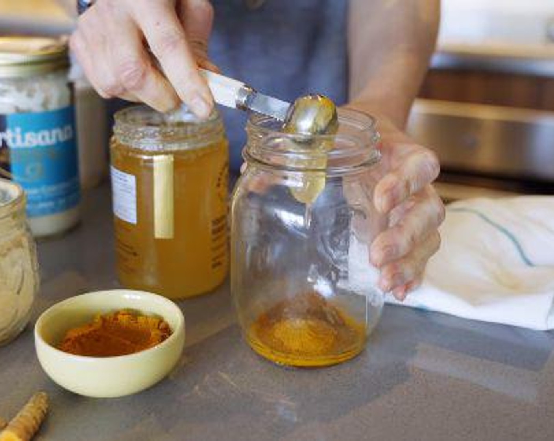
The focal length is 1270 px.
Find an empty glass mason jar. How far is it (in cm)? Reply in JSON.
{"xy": [306, 241], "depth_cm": 73.5}
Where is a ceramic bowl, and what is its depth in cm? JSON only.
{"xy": [107, 367], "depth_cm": 63.8}
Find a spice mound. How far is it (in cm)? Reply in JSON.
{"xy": [307, 332], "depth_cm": 71.1}
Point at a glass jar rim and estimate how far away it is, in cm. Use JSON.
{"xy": [303, 160], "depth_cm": 68.4}
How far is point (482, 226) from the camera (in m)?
0.822
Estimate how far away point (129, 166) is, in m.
0.755
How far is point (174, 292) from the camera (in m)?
0.771
